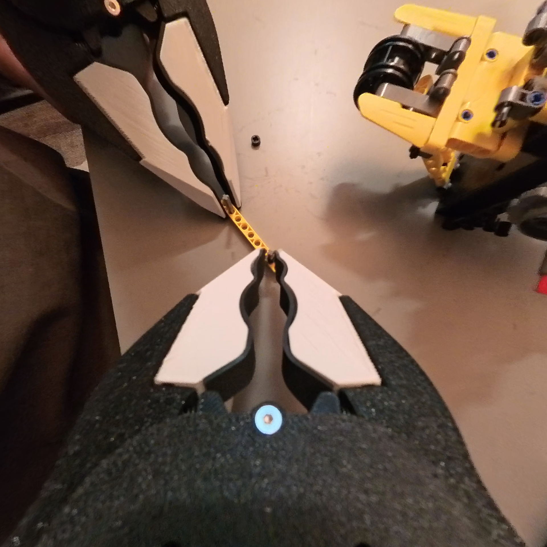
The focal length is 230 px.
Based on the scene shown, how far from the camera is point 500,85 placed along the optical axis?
0.361 ft

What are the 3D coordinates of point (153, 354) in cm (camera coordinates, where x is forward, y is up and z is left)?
(7.1, -2.5, 3.7)

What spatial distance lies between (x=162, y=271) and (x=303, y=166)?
14.1 cm

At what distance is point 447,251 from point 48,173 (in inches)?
13.00

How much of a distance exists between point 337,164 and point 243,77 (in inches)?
4.32

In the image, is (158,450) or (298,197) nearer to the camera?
(158,450)

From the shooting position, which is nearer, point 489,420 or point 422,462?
point 422,462

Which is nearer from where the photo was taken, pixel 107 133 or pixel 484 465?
pixel 107 133

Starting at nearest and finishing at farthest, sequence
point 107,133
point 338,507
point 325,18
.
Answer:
1. point 338,507
2. point 107,133
3. point 325,18

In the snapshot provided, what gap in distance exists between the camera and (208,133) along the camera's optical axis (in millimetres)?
143

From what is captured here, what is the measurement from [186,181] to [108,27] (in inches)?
2.92

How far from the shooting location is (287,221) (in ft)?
0.599

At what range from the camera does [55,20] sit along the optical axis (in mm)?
96

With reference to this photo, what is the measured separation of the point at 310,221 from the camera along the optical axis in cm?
18.2

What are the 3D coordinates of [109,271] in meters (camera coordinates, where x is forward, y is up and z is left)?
(0.182, 0.001, 0.130)

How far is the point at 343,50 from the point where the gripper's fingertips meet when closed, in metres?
0.188

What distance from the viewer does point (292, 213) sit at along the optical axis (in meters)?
0.183

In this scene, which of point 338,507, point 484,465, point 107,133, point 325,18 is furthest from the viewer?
point 325,18

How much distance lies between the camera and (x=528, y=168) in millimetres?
111

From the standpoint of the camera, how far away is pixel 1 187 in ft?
0.506

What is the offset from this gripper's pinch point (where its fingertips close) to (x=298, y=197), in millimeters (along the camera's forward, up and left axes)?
(31, 47, -20)

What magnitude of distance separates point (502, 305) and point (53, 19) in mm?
302

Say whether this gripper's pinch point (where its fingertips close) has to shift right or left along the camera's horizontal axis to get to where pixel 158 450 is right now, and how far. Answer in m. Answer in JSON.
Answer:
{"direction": "left", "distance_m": 0.024}

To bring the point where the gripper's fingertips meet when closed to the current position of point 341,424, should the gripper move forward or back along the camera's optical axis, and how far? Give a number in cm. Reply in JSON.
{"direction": "back", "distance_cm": 10.1}

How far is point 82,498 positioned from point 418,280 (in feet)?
0.658

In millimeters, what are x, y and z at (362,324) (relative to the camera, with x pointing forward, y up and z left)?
(82, -18, -32)

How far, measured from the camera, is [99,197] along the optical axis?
0.188 m
